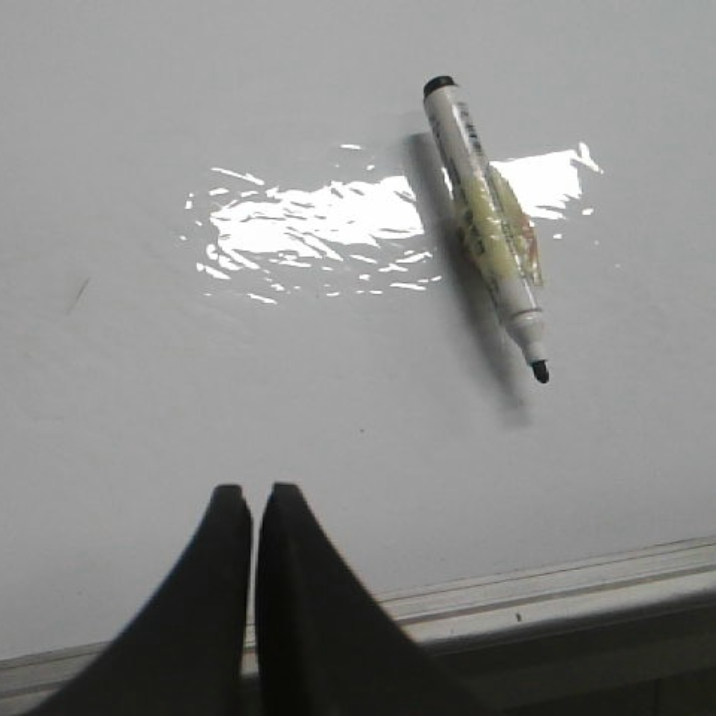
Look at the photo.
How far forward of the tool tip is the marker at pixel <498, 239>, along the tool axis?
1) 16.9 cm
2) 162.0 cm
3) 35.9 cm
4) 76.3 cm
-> 1) 16.9 cm
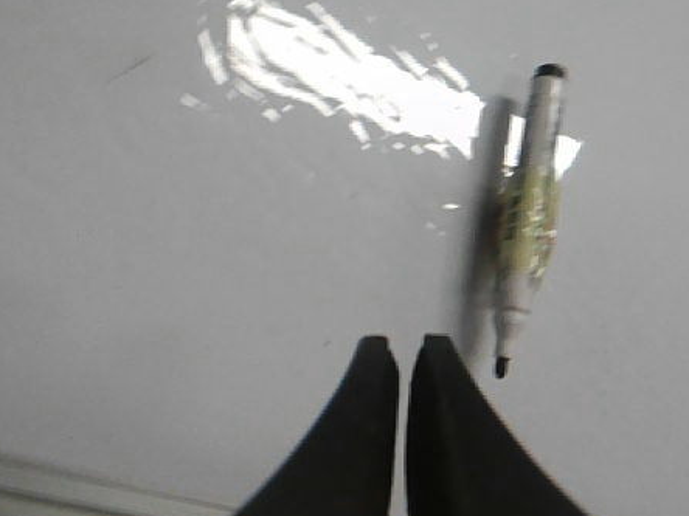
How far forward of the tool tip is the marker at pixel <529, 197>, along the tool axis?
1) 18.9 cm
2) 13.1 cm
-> 1) 18.9 cm
